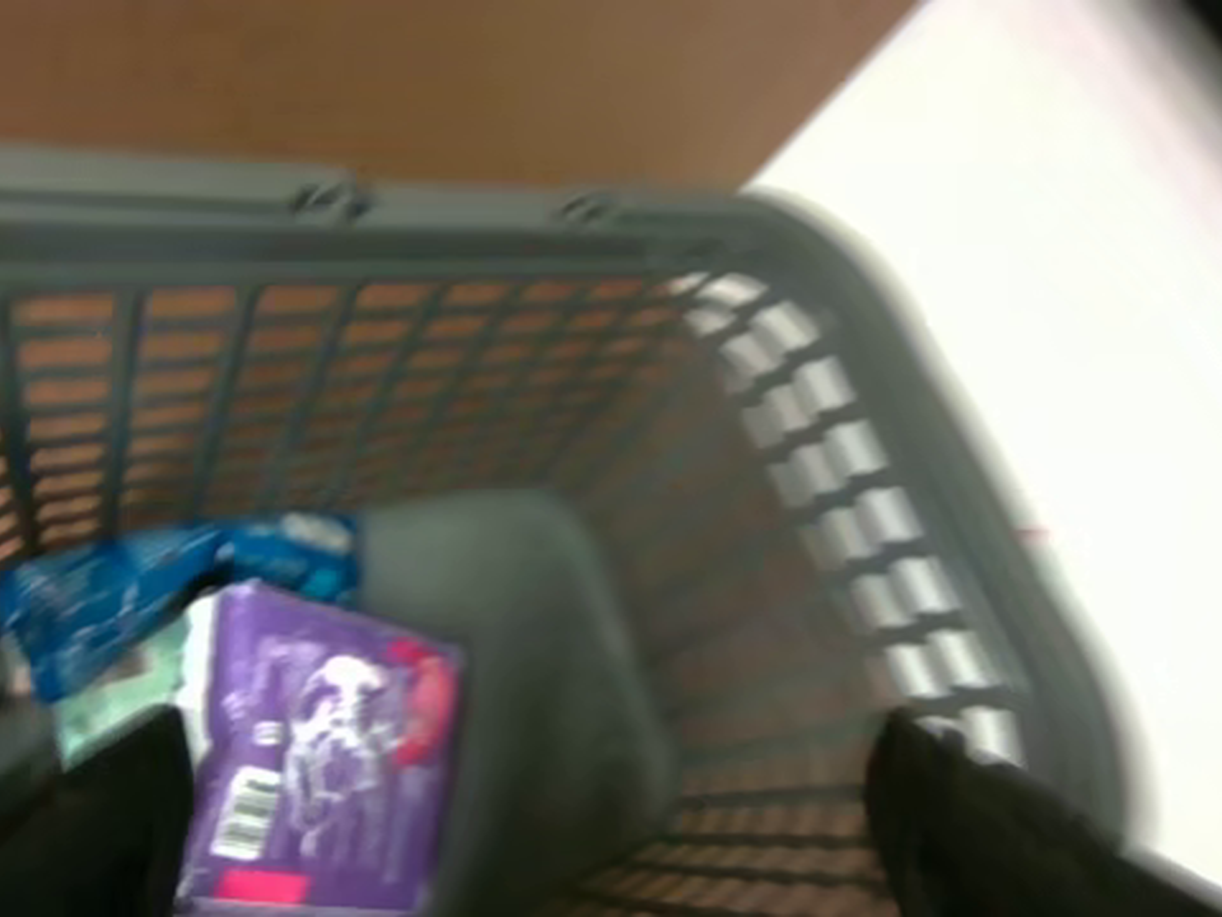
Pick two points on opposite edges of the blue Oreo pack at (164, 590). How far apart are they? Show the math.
Actual size ≈ 17.0 cm
Edge pixels: (17, 639), (356, 528)
Size in the image = sqrt((356 - 17)^2 + (639 - 528)^2) = 357 px
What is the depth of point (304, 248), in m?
0.26
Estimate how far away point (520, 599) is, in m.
0.51
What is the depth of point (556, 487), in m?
0.53
